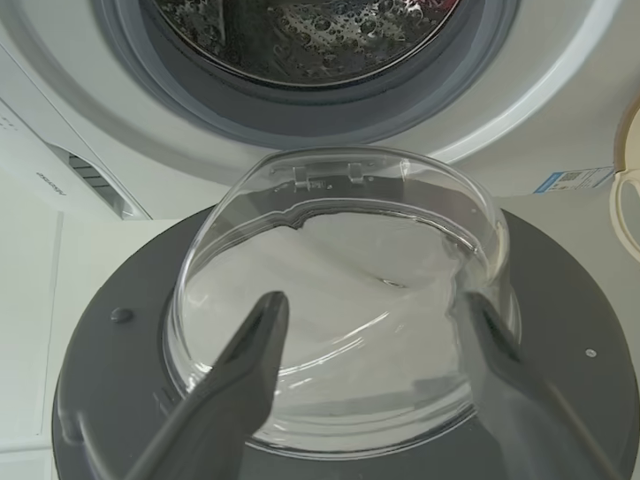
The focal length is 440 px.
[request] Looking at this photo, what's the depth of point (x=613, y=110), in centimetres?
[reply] Close to 42.4 centimetres.
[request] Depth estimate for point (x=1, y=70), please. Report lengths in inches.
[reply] Somewhere near 14.0 inches.
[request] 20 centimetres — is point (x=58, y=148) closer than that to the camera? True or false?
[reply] False
